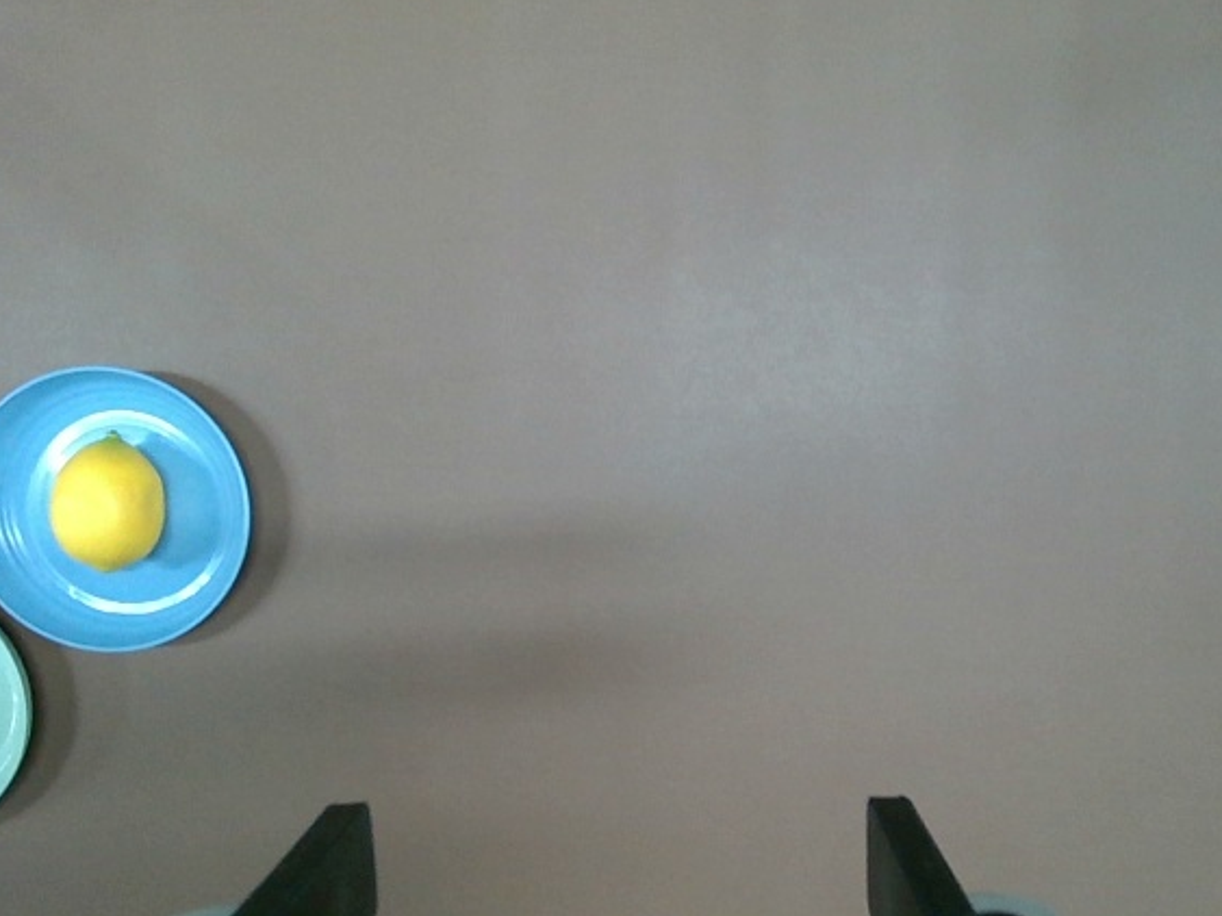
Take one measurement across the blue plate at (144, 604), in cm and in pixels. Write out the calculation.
Real span: about 19.6 cm
Opposite edges: (113, 370), (113, 650)
Span in pixels = 650 - 370 = 280 px
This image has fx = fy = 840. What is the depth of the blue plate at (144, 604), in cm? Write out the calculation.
Depth = focal length * real span / span in pixels = 840 * 19.6 / 280 = 58.8 cm
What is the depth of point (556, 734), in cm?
62.2
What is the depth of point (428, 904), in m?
0.633
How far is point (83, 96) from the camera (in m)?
0.572
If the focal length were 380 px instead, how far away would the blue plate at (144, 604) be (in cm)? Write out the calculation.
Depth = focal length * real span / span in pixels = 380 * 19.6 / 280 = 26.6 cm
